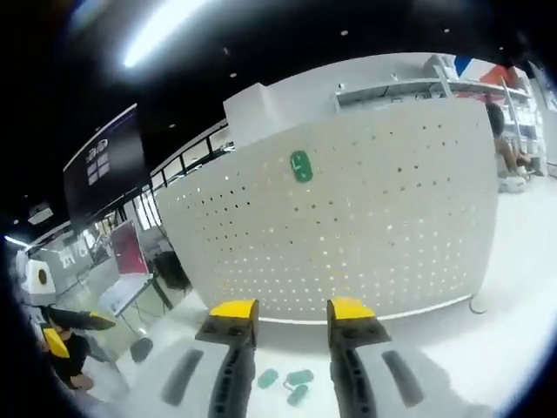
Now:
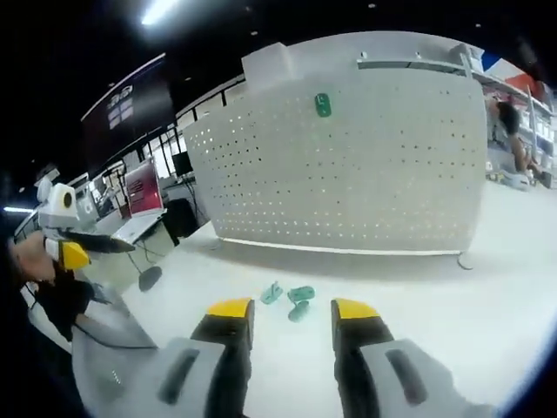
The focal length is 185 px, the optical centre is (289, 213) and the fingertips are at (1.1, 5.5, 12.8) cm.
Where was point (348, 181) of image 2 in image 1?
[339, 243]
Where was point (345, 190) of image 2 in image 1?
[337, 252]
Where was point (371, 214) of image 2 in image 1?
[368, 274]
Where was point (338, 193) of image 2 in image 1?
[332, 259]
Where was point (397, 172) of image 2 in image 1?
[390, 223]
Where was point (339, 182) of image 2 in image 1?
[330, 245]
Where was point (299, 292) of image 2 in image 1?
[296, 376]
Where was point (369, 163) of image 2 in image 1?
[360, 219]
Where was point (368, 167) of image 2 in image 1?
[359, 224]
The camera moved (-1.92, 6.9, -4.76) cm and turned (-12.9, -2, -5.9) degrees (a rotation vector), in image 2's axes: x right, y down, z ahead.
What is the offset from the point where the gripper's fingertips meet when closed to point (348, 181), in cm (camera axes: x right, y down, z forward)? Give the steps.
Same point in image 1: (339, 243)
Lens distortion: too large to triangulate
Depth ≈ 32.5 cm
Right of the camera ≈ 10.9 cm
Down from the camera ≈ -6.0 cm
Offset = (right, down, depth) - fingertips = (10.9, -6.0, 32.5) - (1.1, 5.5, 12.8) = (9.8, -11.5, 19.7) cm
Between the fingers? no
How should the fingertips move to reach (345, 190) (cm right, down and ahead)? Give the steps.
Same point in image 1: (337, 252)
Lens distortion: too large to triangulate
Depth ≈ 33.5 cm
Right of the camera ≈ 10.6 cm
Down from the camera ≈ -4.5 cm
Offset = (right, down, depth) - fingertips = (10.6, -4.5, 33.5) - (1.1, 5.5, 12.8) = (9.5, -10.0, 20.7) cm
Between the fingers? no
